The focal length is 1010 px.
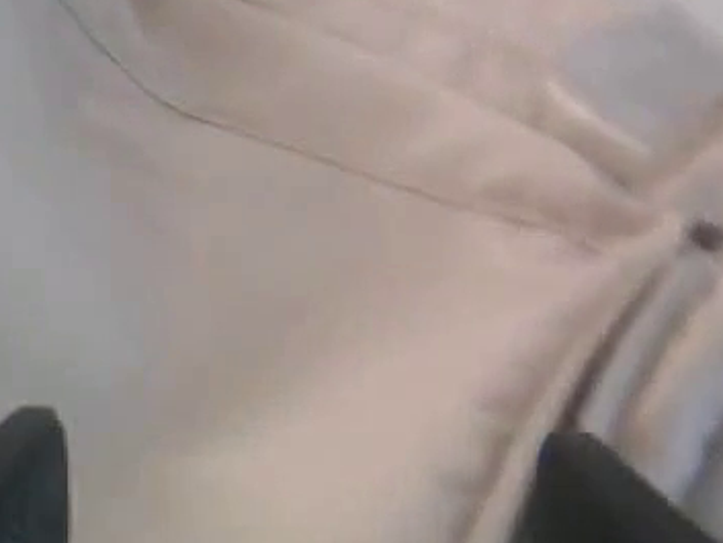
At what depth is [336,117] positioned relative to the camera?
1.211ft

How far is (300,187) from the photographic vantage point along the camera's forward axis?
0.363m

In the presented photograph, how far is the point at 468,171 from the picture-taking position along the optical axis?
13.72 inches

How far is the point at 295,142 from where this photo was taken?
37.1cm

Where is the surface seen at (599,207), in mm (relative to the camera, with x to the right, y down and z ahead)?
(77, -21, 332)

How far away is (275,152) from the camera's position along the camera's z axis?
14.61 inches

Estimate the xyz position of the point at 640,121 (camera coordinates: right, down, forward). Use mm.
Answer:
(99, -54, 367)

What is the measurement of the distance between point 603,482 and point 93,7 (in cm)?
34.4

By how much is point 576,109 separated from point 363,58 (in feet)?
0.264

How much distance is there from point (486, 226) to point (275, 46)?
113 millimetres

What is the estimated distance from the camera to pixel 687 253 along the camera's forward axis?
29.1 cm

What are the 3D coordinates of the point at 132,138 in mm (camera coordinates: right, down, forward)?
(-87, -50, 375)

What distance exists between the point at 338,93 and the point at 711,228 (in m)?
0.139

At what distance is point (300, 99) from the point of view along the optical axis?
1.231ft

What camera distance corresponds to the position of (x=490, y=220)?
0.341 meters

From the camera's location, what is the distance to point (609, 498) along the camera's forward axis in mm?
101
